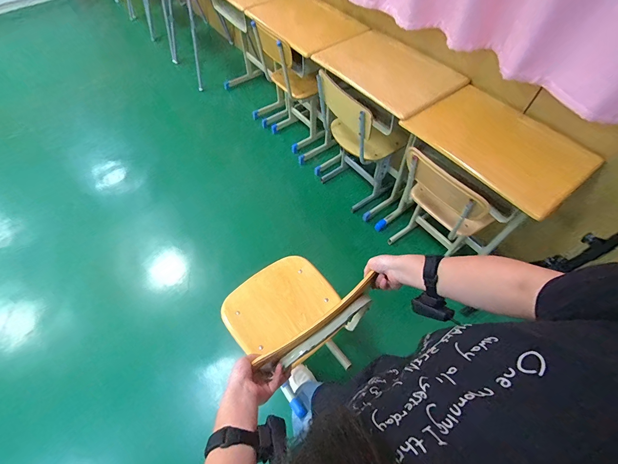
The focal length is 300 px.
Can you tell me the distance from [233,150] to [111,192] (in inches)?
38.14

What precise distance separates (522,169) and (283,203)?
1426 millimetres

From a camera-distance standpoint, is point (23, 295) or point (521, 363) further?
point (23, 295)

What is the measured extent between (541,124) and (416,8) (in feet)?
2.358

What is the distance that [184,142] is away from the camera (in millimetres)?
2556

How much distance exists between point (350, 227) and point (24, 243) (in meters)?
2.163

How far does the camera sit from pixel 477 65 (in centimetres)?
121.2

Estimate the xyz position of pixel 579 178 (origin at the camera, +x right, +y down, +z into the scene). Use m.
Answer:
(0.854, -0.169, 0.950)

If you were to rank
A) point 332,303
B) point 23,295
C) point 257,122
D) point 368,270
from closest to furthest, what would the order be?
1. point 368,270
2. point 332,303
3. point 23,295
4. point 257,122

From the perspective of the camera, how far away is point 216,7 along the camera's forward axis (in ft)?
6.935

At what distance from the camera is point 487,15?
1.137m

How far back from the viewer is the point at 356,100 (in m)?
1.330

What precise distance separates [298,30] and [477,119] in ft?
3.652

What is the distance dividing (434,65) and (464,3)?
0.235m

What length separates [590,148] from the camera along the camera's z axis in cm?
109.7

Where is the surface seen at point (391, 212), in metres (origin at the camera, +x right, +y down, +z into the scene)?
(0.491, -0.117, 1.786)

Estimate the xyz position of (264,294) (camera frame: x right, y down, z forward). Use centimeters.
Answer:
(-15.5, 22.0, 105.6)

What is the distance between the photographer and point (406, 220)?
1.756 m

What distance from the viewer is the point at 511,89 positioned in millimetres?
1137

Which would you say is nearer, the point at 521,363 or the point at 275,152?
the point at 521,363

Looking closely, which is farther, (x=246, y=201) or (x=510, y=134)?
(x=246, y=201)

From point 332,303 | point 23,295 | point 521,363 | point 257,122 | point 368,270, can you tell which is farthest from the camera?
point 257,122

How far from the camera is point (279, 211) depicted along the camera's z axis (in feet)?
7.032
